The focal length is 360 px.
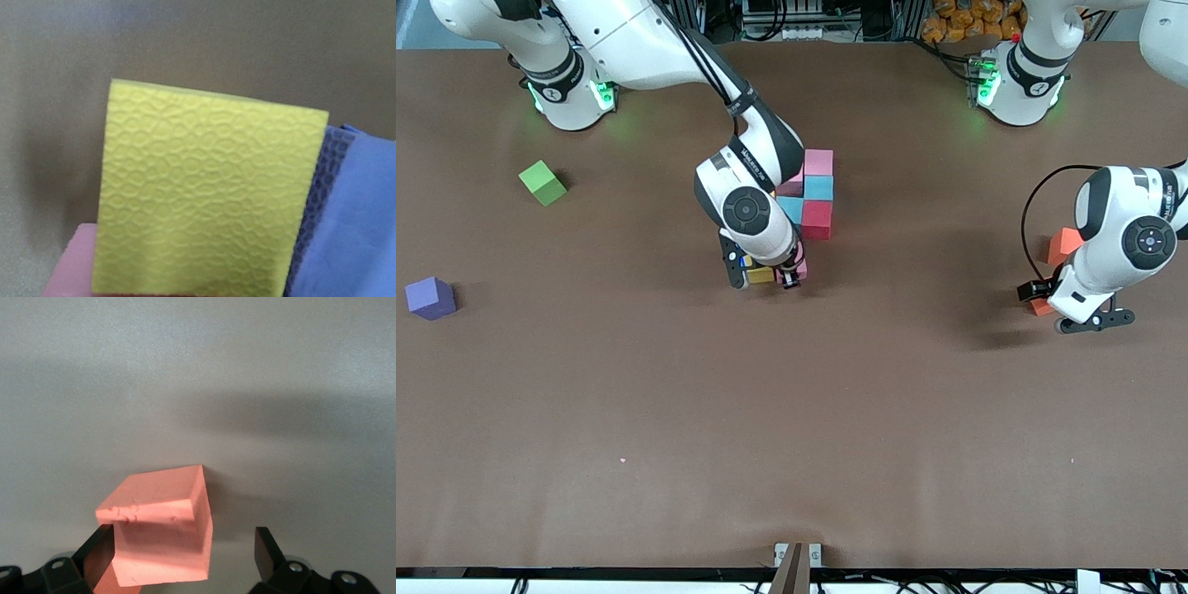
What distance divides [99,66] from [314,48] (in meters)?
0.092

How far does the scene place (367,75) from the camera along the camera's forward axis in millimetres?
174

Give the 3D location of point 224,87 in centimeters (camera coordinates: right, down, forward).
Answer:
(1.1, -2.6, 16.1)

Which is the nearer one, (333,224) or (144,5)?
(333,224)

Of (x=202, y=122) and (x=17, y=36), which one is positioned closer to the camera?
(x=202, y=122)

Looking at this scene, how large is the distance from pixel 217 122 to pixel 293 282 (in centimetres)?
5.9

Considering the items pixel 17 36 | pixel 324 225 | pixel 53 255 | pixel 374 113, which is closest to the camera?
pixel 324 225

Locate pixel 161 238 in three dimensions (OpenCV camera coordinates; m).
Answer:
(-0.010, 0.024, 0.094)

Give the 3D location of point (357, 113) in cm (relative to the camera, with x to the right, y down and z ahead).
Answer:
(7.5, -1.6, 17.8)

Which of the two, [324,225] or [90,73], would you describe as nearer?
[324,225]

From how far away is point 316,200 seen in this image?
0.113 m

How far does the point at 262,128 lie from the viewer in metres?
0.095

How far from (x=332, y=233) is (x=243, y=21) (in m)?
0.093

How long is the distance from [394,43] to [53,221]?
6.82 inches

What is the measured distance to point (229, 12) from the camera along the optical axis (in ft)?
0.507

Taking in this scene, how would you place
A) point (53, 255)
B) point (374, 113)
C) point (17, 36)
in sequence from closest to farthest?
1. point (17, 36)
2. point (53, 255)
3. point (374, 113)

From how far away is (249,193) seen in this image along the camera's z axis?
0.098m

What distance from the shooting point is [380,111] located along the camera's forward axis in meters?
0.180

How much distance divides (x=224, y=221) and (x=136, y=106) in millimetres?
39

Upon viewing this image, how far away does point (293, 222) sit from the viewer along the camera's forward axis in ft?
0.337

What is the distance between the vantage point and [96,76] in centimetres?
14.8

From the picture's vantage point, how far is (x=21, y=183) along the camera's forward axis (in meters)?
0.149
